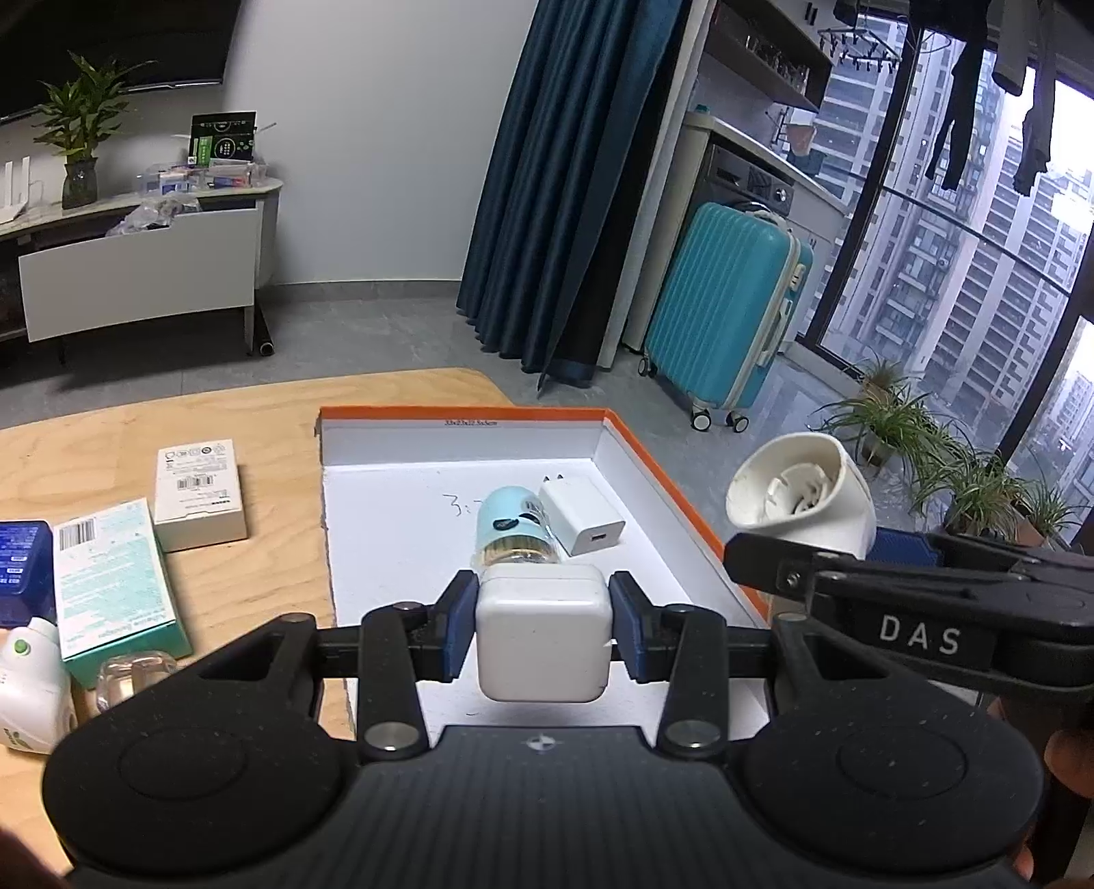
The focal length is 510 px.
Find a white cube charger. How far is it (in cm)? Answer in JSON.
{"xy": [544, 640], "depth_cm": 12.5}
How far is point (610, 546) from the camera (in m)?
0.357
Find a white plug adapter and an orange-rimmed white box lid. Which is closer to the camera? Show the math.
White plug adapter: pixel (582, 517), depth: about 33.5 cm
Orange-rimmed white box lid: pixel (649, 511), depth: about 37.3 cm
Compare the depths: 33.5 < 37.3
Closer to the camera: white plug adapter
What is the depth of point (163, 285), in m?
0.839
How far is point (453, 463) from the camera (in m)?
0.386
